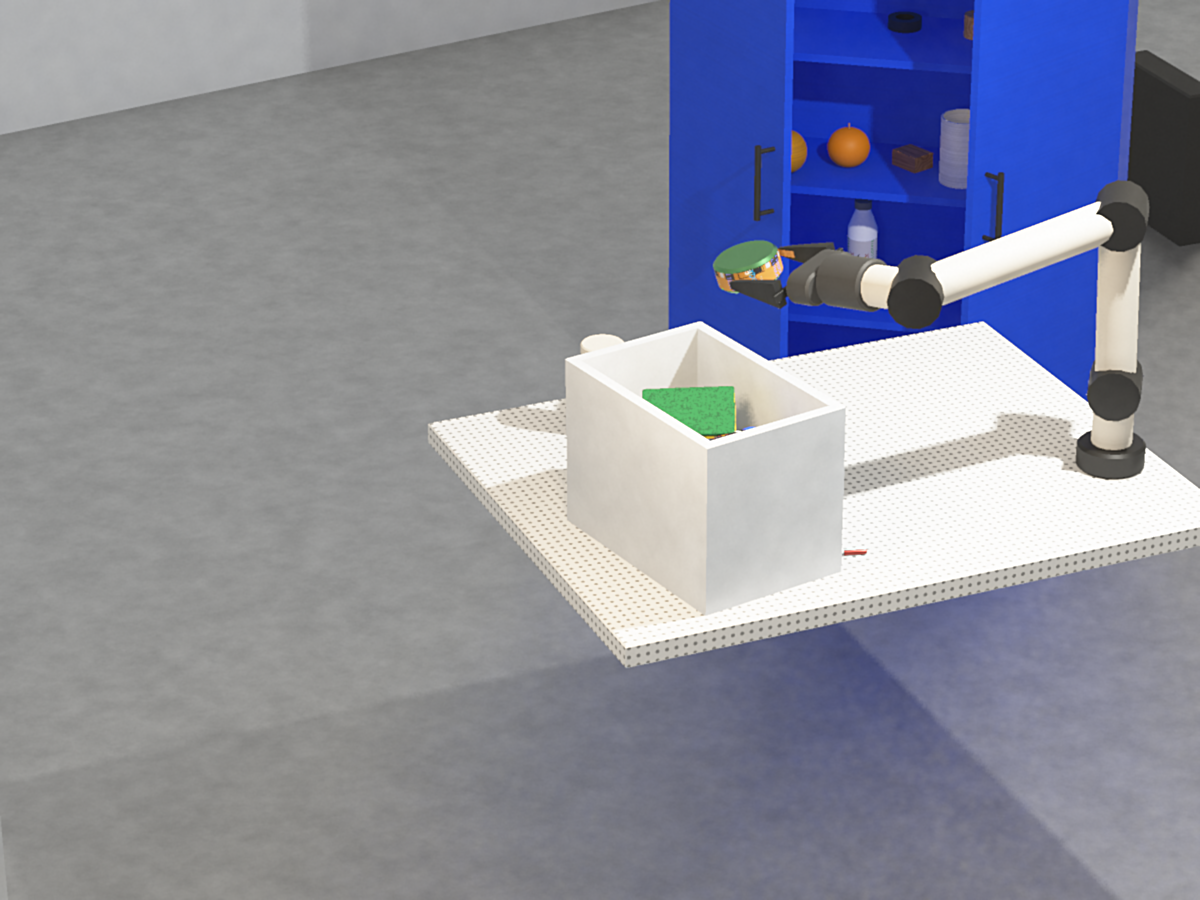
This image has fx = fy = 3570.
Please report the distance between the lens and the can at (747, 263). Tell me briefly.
4.50 m or so.
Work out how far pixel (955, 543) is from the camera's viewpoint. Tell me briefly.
The depth is 4.37 m.
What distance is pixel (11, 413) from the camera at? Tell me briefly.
The camera is 6.31 m from pixel (11, 413).
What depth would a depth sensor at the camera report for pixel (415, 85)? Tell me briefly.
Roughly 7.81 m from the viewpoint.
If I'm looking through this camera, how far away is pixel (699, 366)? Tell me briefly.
4.43 m from the camera.
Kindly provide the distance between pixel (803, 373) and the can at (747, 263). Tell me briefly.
Around 0.35 m, point to point.
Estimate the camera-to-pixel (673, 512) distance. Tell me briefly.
Maybe 4.21 m.
